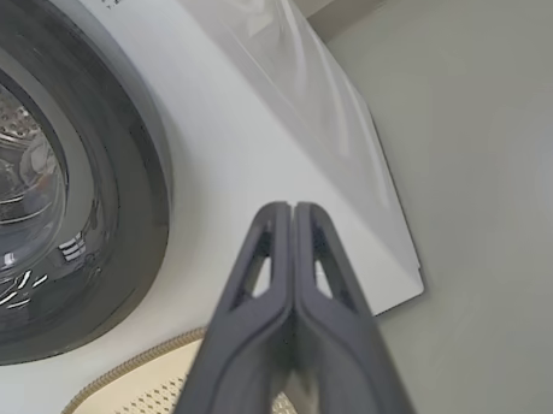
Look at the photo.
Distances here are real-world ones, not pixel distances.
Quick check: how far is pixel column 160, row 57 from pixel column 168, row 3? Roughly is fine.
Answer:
approximately 0.04 m
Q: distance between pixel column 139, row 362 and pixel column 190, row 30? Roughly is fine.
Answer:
approximately 0.40 m
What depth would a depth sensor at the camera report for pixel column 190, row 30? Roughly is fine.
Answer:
approximately 0.43 m
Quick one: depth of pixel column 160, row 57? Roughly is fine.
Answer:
approximately 0.45 m
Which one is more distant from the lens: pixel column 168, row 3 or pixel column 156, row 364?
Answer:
pixel column 156, row 364
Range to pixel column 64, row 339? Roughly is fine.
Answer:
approximately 0.60 m
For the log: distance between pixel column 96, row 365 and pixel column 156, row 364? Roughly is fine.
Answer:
approximately 0.07 m
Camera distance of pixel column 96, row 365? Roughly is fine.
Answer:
approximately 0.69 m
